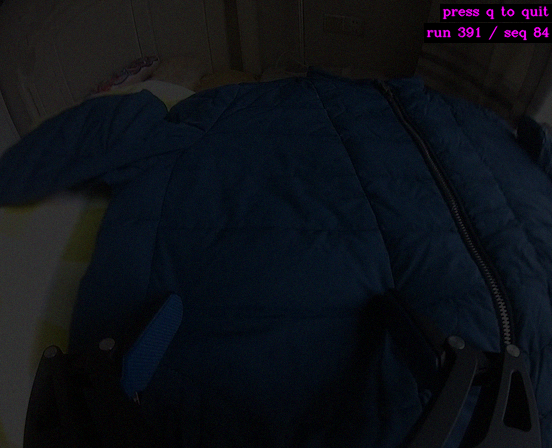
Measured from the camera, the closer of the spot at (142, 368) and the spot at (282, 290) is the spot at (142, 368).
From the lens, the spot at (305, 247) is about 145 mm away.
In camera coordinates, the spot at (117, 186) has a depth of 180 mm.
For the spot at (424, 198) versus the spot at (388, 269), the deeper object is the spot at (424, 198).
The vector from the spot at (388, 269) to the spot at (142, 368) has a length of 140 mm.
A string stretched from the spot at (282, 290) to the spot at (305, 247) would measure 32 mm.
